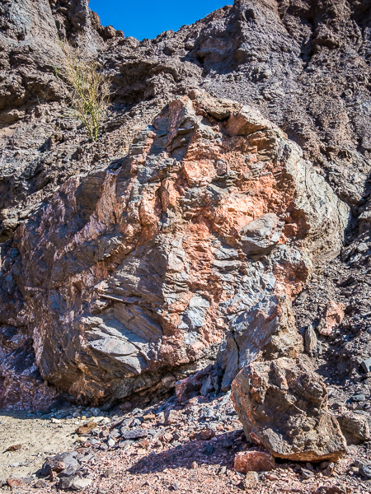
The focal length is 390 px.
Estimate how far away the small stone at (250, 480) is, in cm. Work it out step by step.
Endpoints: (256, 472), (244, 489)
Physical span ≈ 20.6 cm
Span in pixels = sqrt((256 - 244)^2 + (489 - 472)^2) = 21 px
Depth = focal length * physical span / span in pixels = 390 * 20.6 / 21 = 382.6 cm
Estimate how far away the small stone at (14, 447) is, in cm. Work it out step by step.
Endpoints: (5, 450), (21, 446)
Physical span ≈ 29.5 cm
Span in pixels = sqrt((21 - 5)^2 + (450 - 446)^2) = 16 px
Depth = focal length * physical span / span in pixels = 390 * 29.5 / 16 = 719.1 cm
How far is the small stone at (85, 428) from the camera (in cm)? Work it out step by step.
Endpoints: (75, 433), (96, 423)
Physical span ≈ 41.3 cm
Span in pixels = sqrt((96 - 75)^2 + (433 - 423)^2) = 23 px
Depth = focal length * physical span / span in pixels = 390 * 41.3 / 23 = 700.3 cm
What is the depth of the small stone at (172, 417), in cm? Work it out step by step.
Endpoints: (165, 417), (181, 417)
Physical span ≈ 24.1 cm
Span in pixels = 181 - 165 = 16 px
Depth = focal length * physical span / span in pixels = 390 * 24.1 / 16 = 587.4 cm
